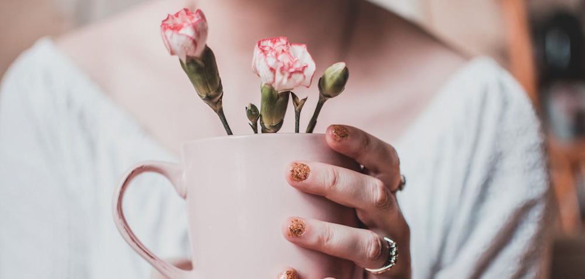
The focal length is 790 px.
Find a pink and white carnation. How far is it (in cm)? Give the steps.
Location: (282, 64)
Endpoints: (254, 52), (312, 76)
Size in the image = √((312 − 254)² + (76 − 52)²) = 63 px
Real size ≈ 3.2 cm
Distance from the camera = focal length × real size / size in the image = 790 × 3.2 / 63 = 40.1 cm
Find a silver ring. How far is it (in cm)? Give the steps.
Location: (390, 258)
Endpoints: (378, 274), (395, 243)
Size in the image = √((395 − 378)² + (274 − 243)²) = 35 px
Real size ≈ 2.1 cm
Distance from the camera = focal length × real size / size in the image = 790 × 2.1 / 35 = 47.4 cm
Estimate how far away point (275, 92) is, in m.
0.41
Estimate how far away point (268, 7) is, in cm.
67.9
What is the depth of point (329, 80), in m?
0.41
